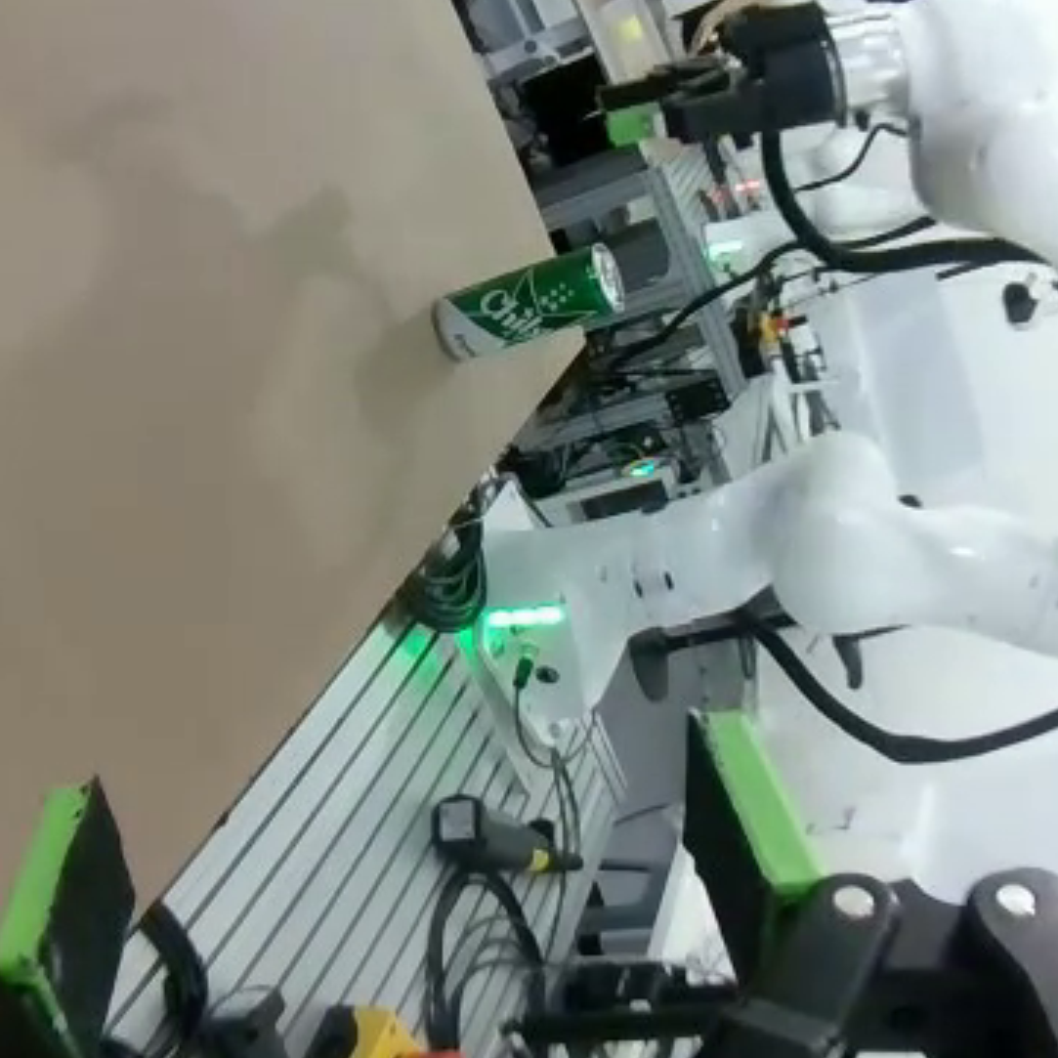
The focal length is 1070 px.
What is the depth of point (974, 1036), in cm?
8.8
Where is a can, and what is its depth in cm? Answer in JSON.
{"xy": [564, 291], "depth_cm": 73.2}
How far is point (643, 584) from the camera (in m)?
0.92
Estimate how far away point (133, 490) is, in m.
0.47
